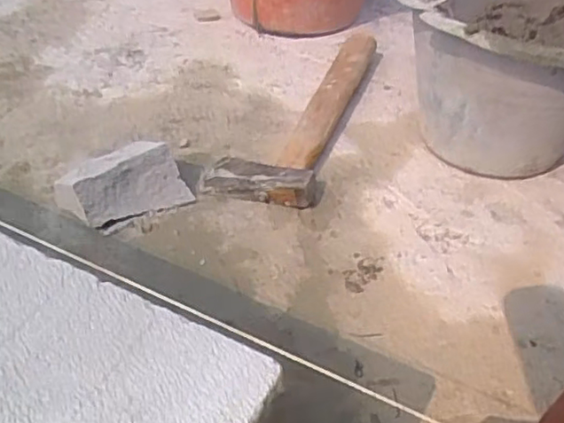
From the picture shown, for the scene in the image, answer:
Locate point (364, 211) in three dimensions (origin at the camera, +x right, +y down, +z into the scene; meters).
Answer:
(0.081, 0.001, 0.620)

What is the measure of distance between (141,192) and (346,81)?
0.969ft

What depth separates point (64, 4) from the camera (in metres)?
0.96

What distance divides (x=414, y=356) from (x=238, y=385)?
1.047 ft

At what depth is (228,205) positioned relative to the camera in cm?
62.0

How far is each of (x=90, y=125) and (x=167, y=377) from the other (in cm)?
57.8

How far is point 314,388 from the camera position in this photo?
468 mm

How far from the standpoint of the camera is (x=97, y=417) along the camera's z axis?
191mm

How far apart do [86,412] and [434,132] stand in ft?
1.79

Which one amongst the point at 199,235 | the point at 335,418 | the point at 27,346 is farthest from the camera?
the point at 199,235

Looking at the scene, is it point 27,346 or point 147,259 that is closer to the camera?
point 27,346

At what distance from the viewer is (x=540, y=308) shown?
53.6 centimetres

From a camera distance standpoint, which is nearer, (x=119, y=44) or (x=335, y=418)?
(x=335, y=418)

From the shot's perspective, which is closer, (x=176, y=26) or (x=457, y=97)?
(x=457, y=97)

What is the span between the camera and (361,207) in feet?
2.04

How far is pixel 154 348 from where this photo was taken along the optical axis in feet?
0.69

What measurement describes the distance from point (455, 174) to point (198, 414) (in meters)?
0.53

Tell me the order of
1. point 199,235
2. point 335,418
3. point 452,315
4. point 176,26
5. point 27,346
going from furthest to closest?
point 176,26, point 199,235, point 452,315, point 335,418, point 27,346

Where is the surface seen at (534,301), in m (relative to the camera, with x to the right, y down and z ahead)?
(0.217, 0.078, 0.541)

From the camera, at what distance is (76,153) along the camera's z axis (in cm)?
68.5

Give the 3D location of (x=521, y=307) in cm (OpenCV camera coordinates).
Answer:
(20.4, 8.2, 53.6)

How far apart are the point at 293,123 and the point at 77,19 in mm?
413

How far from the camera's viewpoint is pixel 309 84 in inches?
31.98
